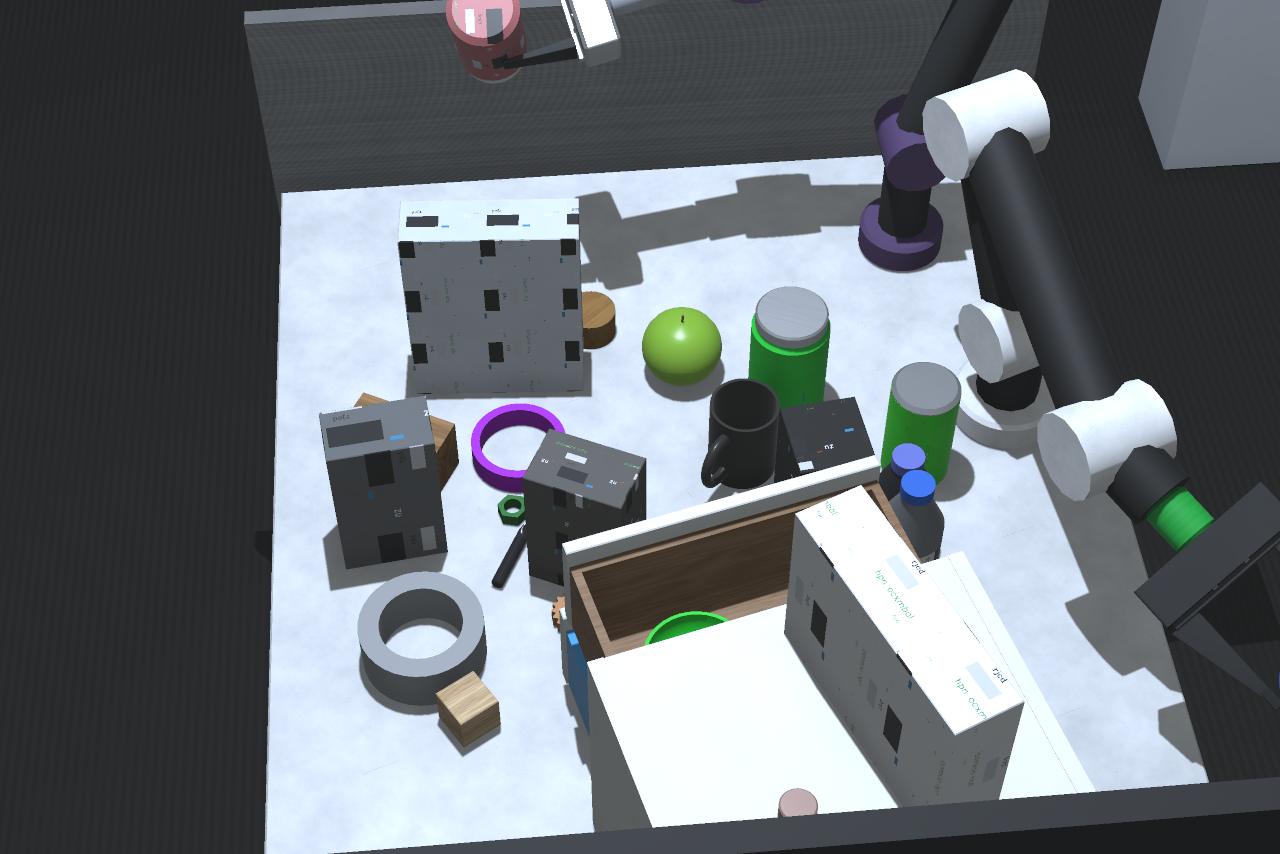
width across the box at <384, 481> ... 0.10 m
